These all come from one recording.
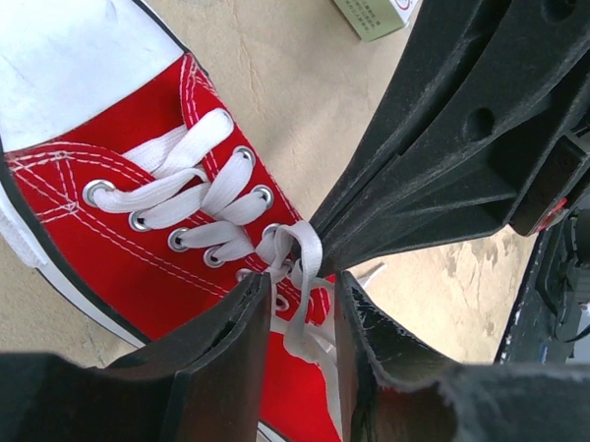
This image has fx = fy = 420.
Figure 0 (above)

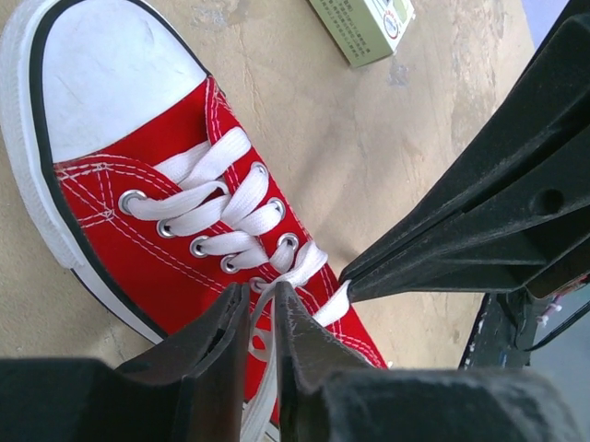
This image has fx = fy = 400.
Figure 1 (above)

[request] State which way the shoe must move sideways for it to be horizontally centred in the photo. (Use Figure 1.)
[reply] right
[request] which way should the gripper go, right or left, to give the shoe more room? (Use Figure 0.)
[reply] right
